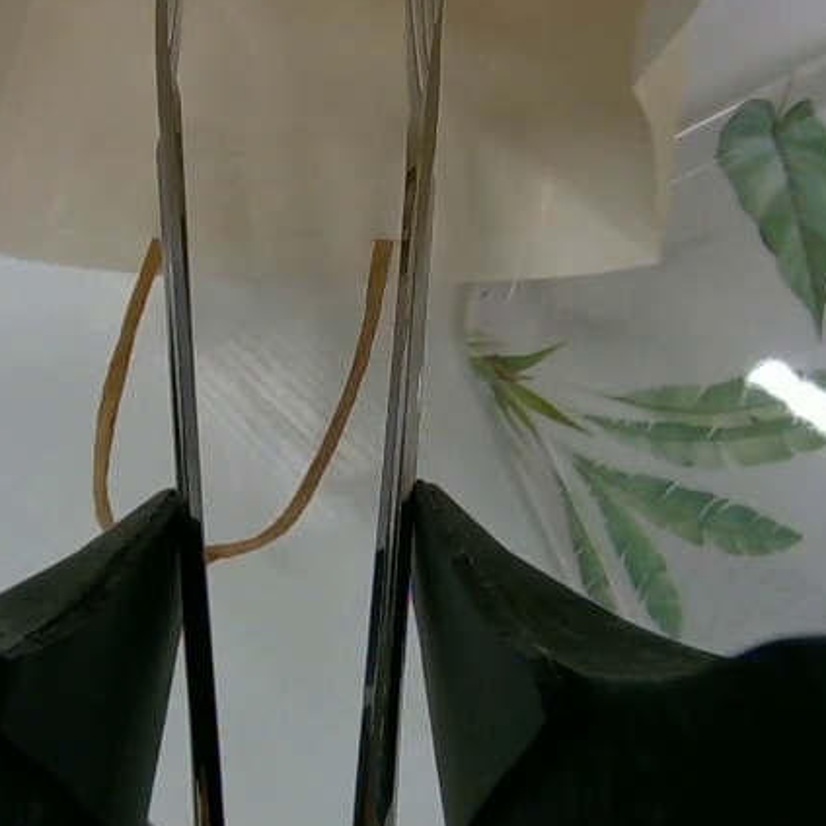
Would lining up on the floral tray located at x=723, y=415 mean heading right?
yes
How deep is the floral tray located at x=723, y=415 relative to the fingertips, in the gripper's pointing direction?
About 7.3 centimeters, forward only.
